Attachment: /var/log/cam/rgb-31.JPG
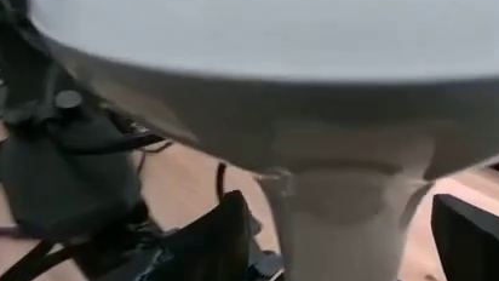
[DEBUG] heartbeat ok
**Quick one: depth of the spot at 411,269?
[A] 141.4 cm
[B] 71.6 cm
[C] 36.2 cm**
C

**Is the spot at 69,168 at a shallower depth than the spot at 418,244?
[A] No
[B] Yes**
B

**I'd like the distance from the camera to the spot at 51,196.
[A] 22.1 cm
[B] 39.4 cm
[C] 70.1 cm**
A

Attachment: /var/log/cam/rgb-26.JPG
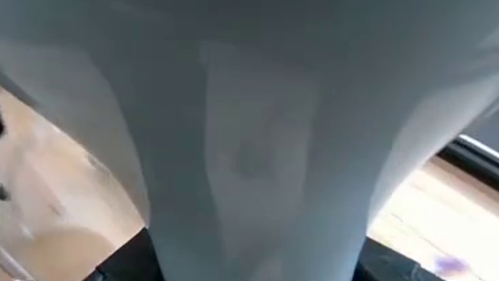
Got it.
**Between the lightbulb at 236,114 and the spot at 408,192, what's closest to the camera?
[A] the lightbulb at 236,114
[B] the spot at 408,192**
A

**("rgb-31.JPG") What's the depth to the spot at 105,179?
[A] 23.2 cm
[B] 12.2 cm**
A

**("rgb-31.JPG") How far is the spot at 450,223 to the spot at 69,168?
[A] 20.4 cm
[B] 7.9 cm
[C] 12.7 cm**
A

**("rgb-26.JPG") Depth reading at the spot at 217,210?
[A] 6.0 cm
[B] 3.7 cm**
A

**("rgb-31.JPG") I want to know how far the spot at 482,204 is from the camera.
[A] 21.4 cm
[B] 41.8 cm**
B

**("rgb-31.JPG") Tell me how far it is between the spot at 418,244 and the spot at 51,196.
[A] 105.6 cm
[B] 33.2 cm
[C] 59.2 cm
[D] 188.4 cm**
B

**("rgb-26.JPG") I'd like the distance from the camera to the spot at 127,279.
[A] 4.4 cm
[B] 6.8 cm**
B

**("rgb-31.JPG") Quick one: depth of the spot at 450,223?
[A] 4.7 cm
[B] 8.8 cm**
B

